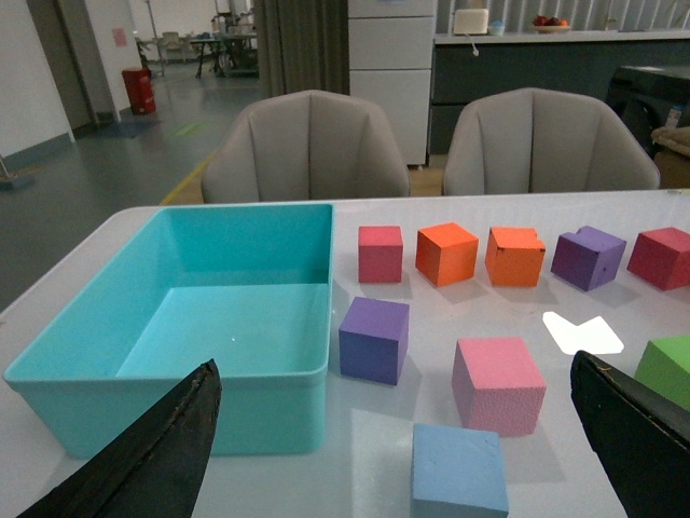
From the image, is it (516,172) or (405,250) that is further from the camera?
(516,172)

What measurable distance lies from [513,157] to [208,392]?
1.050m

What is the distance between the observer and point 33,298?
583 mm

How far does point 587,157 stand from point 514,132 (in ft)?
0.560

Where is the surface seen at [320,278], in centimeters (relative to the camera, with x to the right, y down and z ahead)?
(-3.3, 1.9, 59.8)

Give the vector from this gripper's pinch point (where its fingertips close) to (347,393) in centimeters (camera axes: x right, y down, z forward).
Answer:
(-0.6, 10.5, 32.2)

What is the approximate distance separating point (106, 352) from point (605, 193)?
0.897 m

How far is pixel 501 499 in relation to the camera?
0.264m

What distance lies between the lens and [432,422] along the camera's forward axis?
0.392 meters

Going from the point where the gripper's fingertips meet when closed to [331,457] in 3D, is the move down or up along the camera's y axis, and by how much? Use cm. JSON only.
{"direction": "down", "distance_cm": 14.2}

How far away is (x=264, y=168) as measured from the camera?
38.90 inches

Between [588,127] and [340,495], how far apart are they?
977 mm

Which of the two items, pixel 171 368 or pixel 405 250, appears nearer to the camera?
pixel 171 368

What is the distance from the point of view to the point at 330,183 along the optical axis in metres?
1.010

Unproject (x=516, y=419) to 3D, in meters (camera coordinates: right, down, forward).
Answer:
(0.145, 0.130, 0.360)

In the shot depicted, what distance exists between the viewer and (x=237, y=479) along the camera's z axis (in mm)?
348

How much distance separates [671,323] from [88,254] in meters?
0.823

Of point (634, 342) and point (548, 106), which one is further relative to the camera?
point (548, 106)

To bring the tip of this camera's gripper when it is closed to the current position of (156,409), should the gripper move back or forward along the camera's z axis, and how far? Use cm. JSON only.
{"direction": "back", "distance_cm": 2.1}

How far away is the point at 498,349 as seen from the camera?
1.245 feet

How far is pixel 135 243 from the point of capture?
500mm

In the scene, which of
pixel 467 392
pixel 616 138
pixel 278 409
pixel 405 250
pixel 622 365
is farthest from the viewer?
pixel 616 138

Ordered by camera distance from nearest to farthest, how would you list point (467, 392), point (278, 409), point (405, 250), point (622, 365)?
point (278, 409), point (467, 392), point (622, 365), point (405, 250)

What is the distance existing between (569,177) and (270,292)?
790mm

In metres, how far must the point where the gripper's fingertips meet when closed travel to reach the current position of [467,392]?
0.294

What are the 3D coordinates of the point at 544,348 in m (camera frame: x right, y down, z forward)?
(0.221, 0.092, 0.473)

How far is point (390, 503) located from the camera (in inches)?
12.93
